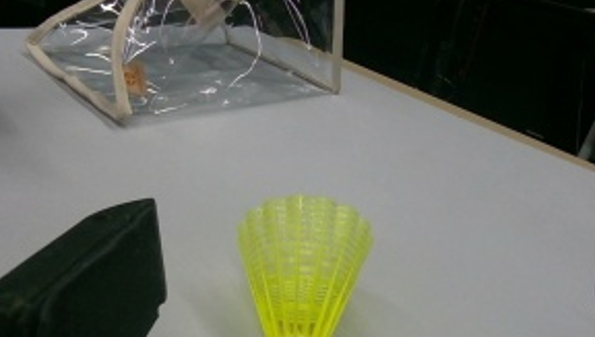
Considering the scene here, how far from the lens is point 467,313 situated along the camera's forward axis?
8.99 inches

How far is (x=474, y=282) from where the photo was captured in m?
0.251

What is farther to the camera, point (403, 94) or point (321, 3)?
point (403, 94)

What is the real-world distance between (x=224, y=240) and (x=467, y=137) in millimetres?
300

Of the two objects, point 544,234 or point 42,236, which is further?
point 544,234

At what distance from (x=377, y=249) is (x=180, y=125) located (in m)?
0.205

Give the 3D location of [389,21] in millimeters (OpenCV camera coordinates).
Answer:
(350, -551, 1687)

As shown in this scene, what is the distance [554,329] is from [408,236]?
0.099 metres

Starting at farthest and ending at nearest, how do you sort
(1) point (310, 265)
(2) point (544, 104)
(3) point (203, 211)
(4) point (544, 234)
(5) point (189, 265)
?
(2) point (544, 104) > (4) point (544, 234) > (3) point (203, 211) > (5) point (189, 265) > (1) point (310, 265)

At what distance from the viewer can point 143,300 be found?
3.20 inches

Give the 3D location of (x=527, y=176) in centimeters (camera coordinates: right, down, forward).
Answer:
(20.8, 0.7, 38.6)

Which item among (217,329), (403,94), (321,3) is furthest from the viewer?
(403,94)

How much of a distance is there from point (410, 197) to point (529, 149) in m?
0.197

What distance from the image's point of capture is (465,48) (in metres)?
1.836

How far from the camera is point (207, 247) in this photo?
25.3 centimetres

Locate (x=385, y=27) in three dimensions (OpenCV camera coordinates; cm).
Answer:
(33.8, -53.4, 170.7)

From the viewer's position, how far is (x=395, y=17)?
1.666 meters

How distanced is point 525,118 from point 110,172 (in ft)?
5.701

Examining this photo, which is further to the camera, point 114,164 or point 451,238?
point 114,164

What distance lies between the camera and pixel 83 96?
0.404 metres

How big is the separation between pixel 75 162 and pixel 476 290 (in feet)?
0.884

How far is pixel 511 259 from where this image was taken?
10.84 inches

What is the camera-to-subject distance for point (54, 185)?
28.8cm
